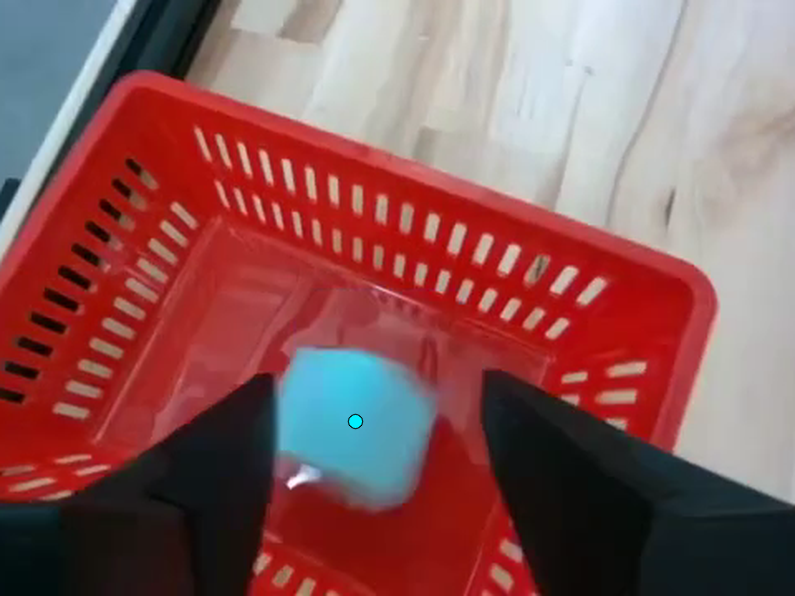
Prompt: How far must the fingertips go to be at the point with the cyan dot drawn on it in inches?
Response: 1.3 inches.

